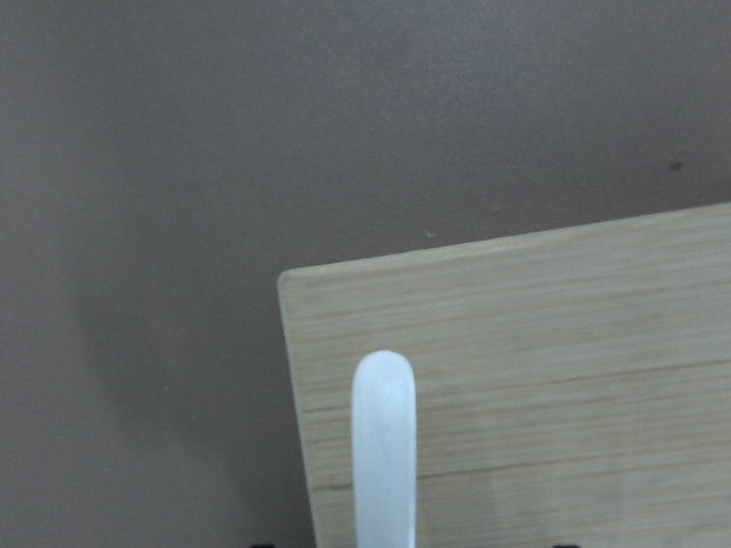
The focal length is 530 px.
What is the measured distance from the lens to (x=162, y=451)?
0.579 ft

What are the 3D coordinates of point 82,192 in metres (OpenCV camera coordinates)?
(-0.094, -0.026, 0.175)

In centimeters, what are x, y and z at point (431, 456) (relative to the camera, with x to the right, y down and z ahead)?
(1.8, 5.3, 15.1)

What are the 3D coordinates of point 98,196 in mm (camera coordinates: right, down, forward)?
(-89, -25, 174)

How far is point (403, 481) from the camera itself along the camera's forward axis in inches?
5.63

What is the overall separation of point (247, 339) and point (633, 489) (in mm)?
122

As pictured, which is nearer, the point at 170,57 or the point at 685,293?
the point at 685,293

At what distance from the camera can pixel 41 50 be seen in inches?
6.82

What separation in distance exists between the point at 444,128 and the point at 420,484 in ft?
0.35

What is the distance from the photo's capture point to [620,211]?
0.16m

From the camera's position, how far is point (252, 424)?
0.569 ft

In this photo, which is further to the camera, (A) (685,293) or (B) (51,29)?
(B) (51,29)

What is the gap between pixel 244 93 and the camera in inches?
6.65

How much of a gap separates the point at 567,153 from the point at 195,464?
0.511ft

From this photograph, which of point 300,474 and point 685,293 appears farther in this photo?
point 300,474

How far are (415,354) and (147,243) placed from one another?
9.5 cm

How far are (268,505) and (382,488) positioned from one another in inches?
2.06

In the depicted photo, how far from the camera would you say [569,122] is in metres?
0.16

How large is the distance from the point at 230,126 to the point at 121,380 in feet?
0.30

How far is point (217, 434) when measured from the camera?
0.17m

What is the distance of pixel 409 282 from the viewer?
15.0 cm
